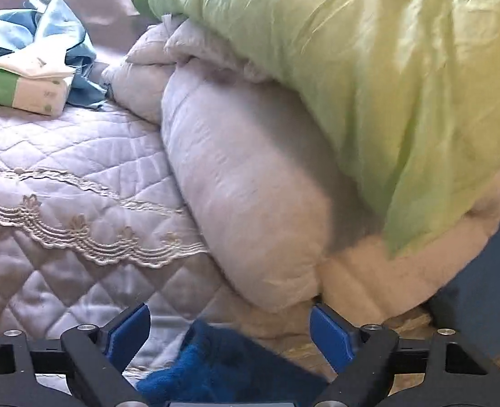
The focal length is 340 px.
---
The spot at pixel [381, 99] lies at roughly 0.16 m from the camera.
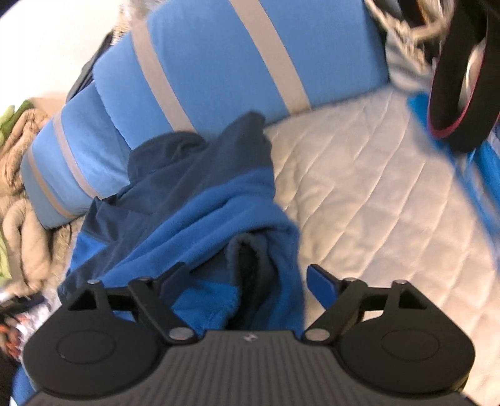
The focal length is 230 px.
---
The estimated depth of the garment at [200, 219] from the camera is 0.27 m.
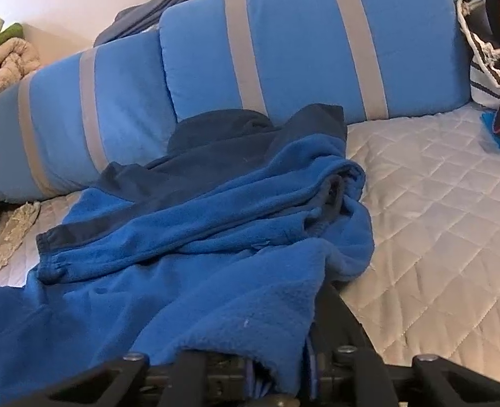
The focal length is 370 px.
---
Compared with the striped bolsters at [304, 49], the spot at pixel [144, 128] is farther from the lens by 0.14 m.
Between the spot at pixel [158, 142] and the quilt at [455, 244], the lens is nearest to the quilt at [455, 244].
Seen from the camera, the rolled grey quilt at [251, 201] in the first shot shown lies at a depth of 0.26 m.
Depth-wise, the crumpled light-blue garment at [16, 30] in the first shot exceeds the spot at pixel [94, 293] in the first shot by 0.16 m.
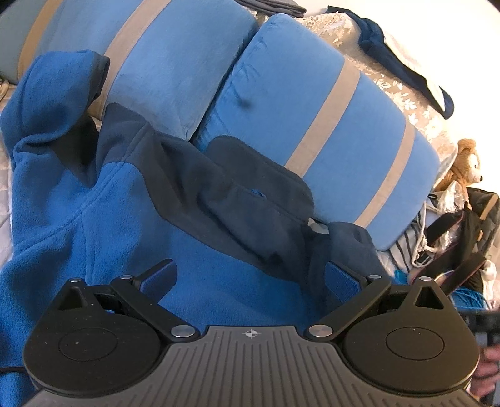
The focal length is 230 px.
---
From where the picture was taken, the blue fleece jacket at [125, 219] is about 0.18 m away.
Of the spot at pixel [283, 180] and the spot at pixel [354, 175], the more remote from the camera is the spot at pixel [354, 175].
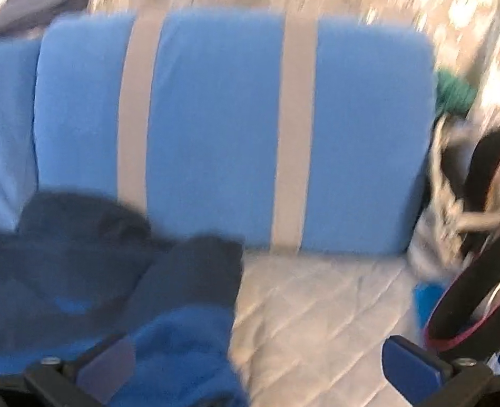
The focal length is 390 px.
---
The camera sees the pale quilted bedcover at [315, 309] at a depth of 0.47 m.
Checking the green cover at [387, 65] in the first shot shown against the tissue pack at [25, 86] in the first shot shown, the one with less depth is the green cover.
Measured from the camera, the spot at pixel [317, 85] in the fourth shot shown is 0.35 m away.
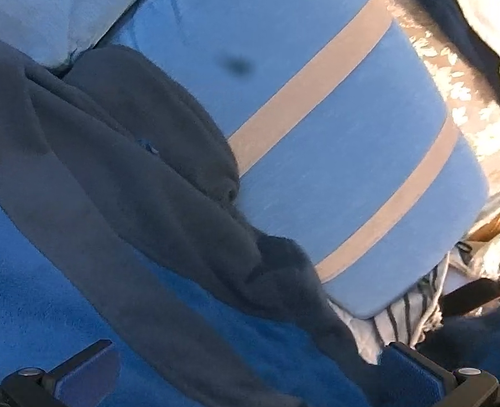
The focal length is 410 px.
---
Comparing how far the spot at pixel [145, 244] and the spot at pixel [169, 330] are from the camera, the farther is the spot at pixel [145, 244].
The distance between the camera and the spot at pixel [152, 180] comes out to 0.33 m.
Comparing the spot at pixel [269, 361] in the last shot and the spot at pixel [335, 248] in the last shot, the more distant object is the spot at pixel [335, 248] in the last shot.
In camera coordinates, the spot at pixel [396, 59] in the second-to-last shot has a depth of 0.46 m.
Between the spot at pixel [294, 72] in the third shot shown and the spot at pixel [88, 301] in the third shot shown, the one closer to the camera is the spot at pixel [88, 301] in the third shot shown.
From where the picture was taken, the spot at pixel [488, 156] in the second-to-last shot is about 0.42 m away.
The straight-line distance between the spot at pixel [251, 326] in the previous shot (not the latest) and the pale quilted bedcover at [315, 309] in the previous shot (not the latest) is 0.08 m.
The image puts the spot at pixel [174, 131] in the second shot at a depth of 0.43 m.
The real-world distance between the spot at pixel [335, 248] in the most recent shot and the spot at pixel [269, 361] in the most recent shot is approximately 0.21 m.
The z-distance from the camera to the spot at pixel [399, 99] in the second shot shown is 0.29 m.
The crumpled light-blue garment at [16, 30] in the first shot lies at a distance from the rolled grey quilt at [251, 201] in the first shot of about 0.49 m.
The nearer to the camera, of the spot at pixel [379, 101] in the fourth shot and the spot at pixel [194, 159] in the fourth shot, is the spot at pixel [194, 159] in the fourth shot.
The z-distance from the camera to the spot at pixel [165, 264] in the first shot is 0.28 m.
